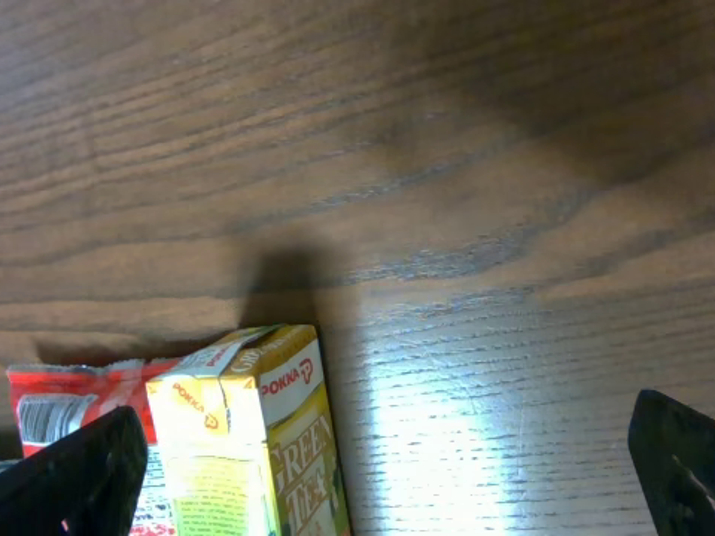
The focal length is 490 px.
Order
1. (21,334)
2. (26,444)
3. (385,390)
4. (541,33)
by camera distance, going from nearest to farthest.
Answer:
(541,33) → (385,390) → (26,444) → (21,334)

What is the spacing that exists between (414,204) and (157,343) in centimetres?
13.0

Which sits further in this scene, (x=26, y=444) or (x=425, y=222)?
(x=26, y=444)

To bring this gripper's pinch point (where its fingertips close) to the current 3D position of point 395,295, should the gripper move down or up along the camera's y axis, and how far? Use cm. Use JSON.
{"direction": "up", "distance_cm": 2.4}

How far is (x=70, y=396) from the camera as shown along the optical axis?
208mm

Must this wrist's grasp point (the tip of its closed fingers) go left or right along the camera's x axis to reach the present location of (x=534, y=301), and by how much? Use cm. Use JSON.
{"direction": "right", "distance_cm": 5.8}

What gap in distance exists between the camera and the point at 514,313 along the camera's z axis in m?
0.169

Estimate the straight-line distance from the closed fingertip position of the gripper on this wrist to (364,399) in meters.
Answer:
0.098

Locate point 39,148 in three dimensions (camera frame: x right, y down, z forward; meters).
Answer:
(-0.141, -0.053, 0.219)

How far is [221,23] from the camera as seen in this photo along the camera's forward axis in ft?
0.605

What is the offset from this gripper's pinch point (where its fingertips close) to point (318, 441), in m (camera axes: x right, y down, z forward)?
(-0.018, 0.029, 0.083)

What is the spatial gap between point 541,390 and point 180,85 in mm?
181

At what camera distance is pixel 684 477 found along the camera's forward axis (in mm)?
78

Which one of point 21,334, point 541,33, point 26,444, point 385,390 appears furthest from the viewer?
point 21,334

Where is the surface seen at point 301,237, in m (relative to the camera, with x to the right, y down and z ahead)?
(-0.021, -0.012, 0.188)

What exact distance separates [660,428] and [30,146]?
25.6cm

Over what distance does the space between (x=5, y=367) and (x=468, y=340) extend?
0.751 feet

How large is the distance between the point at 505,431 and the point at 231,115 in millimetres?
159

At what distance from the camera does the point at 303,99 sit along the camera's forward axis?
180 millimetres

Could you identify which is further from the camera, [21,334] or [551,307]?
[21,334]

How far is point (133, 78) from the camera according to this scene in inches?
7.84

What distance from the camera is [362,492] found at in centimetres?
19.8

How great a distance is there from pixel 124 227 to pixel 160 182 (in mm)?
27

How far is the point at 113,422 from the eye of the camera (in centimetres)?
8.9

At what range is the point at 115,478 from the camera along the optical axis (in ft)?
0.289

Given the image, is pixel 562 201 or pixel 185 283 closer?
pixel 562 201

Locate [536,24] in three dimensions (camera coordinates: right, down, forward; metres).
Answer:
(0.058, -0.079, 0.153)
